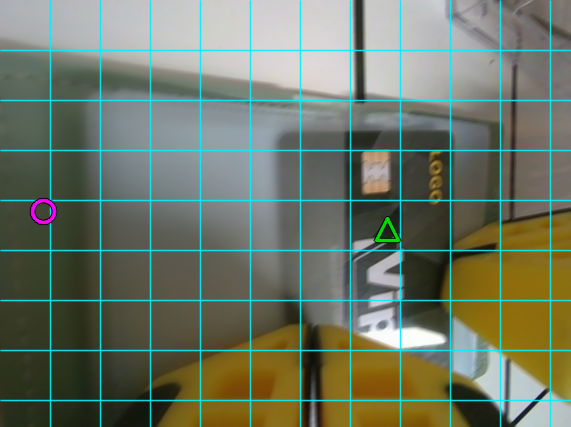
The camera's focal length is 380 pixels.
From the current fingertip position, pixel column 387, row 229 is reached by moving 1.9 centimeters right, 2.1 centimeters up and 1.9 centimeters forward.
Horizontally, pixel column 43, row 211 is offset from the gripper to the left.
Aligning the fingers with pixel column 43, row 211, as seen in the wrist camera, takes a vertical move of 4.4 centimeters up.
